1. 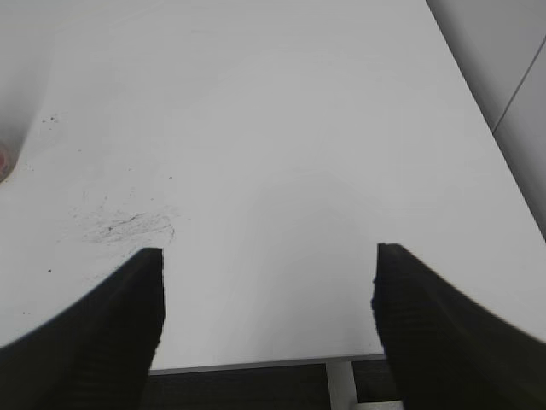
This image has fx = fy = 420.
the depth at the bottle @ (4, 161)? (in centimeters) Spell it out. Forty-four centimetres.
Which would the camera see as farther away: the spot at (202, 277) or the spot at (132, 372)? The spot at (202, 277).
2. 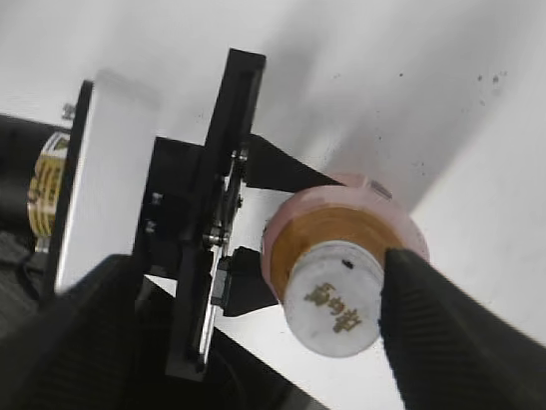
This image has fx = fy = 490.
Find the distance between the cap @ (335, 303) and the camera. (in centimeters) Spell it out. Thirteen centimetres.
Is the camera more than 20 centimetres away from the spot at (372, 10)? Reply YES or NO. YES.
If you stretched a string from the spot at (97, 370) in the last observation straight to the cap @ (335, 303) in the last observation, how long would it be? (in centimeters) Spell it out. Six centimetres.
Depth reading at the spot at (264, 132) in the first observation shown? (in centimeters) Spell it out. Forty-six centimetres.
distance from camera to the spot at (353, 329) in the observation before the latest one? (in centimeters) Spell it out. Thirty-four centimetres.
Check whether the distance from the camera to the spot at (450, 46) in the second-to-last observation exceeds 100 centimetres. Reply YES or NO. NO.
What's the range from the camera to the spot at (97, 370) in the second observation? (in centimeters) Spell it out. Ten centimetres.
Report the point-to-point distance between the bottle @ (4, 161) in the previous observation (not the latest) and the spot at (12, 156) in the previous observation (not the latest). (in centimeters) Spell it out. Two centimetres.
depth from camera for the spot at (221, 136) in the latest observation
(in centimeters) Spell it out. Twenty-two centimetres.
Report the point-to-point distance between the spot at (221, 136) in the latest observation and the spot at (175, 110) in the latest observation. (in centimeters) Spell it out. Sixteen centimetres.
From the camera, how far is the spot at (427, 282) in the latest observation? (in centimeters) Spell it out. Ten centimetres.
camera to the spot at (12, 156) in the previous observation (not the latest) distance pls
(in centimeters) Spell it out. Forty-six centimetres.
